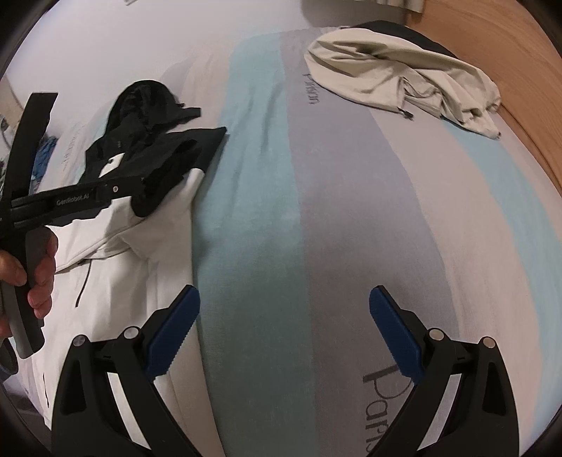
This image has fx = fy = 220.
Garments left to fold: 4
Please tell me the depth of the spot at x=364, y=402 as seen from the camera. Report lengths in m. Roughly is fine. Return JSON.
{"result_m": 0.13}

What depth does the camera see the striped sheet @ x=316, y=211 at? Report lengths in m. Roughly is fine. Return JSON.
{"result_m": 0.25}

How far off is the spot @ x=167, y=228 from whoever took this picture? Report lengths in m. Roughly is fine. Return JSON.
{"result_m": 0.24}

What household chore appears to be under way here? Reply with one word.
Laundry

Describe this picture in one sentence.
Two black jaws are open over a striped bed-like surface with cloth items on it, while a hand at the left holds another black tool near a pale and black pile of fabric.

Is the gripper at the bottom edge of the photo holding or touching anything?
No, its two black jaws are open with nothing between them.

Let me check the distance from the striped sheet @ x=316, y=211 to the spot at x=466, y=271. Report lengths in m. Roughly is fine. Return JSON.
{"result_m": 0.19}

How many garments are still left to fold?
4 garments

